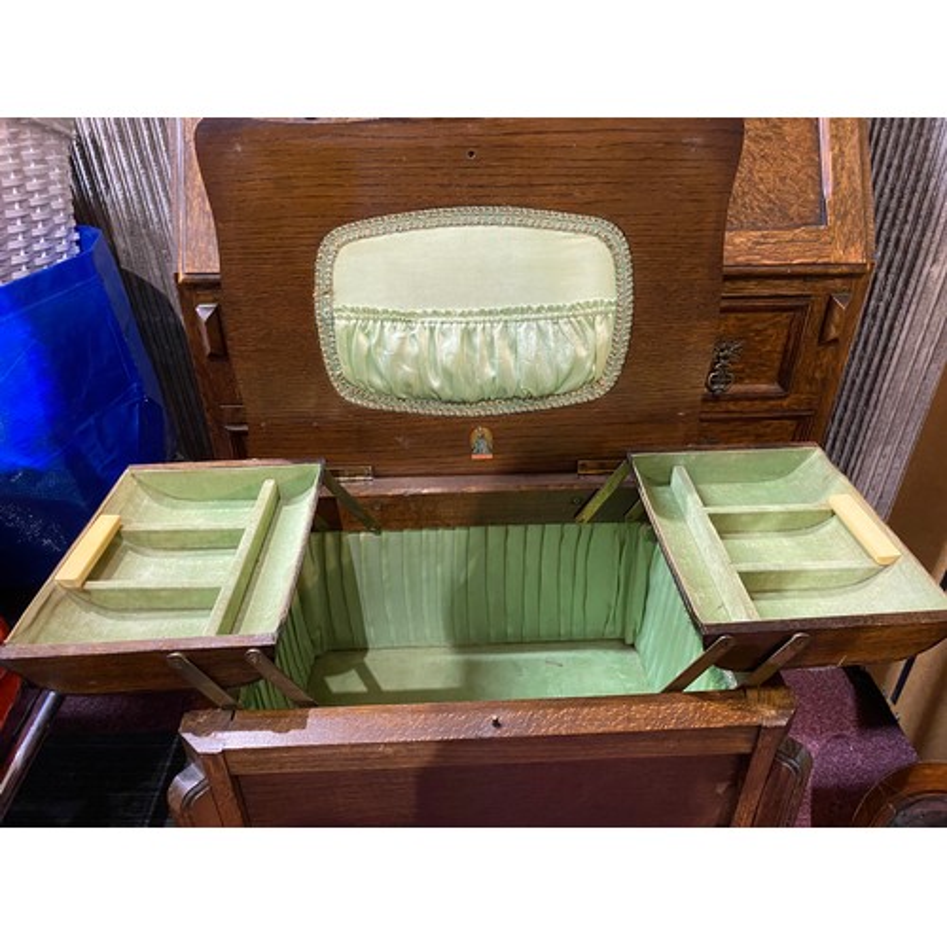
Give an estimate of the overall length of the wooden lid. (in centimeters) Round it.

42 centimetres, roughly.

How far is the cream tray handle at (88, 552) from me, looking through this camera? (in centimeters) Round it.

95 centimetres, roughly.

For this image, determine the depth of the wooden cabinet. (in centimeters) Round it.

The camera is 109 centimetres from the wooden cabinet.

